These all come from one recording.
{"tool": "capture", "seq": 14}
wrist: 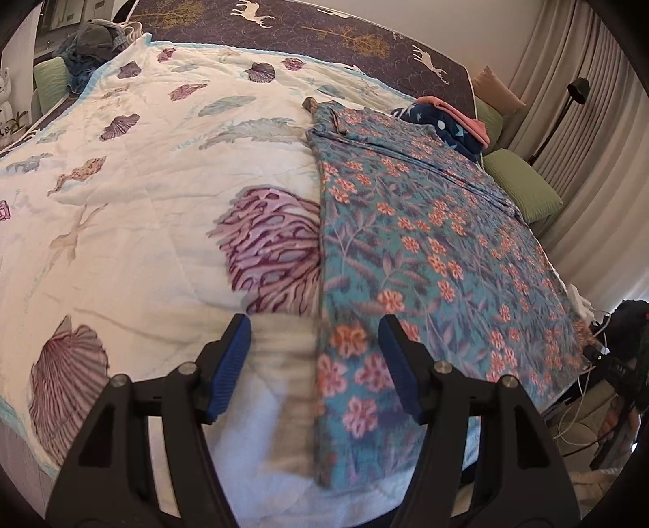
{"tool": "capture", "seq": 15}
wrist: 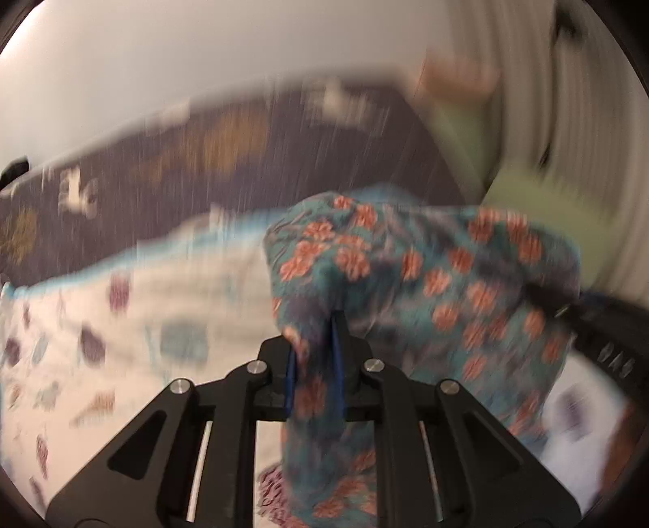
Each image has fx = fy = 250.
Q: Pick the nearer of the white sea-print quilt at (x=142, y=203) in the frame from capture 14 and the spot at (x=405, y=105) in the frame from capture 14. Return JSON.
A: {"value": "white sea-print quilt at (x=142, y=203) in the frame from capture 14"}
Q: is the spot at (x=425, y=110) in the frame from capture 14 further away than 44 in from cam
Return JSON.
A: {"value": false}
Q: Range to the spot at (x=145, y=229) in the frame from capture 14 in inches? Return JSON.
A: {"value_in": 5.9}
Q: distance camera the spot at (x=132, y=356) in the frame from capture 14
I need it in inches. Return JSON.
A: {"value_in": 3.6}
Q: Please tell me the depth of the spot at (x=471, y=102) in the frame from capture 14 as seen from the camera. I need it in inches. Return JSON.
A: {"value_in": 39.1}
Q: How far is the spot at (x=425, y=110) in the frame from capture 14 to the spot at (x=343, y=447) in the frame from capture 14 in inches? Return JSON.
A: {"value_in": 26.3}
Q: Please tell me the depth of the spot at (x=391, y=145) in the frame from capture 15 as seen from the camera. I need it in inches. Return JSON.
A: {"value_in": 24.8}
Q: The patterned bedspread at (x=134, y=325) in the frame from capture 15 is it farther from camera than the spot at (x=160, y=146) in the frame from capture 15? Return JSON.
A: {"value": false}
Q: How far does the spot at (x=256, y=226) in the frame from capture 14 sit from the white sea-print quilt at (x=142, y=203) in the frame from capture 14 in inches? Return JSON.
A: {"value_in": 4.5}
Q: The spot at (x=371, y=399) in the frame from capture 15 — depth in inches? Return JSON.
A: {"value_in": 2.5}
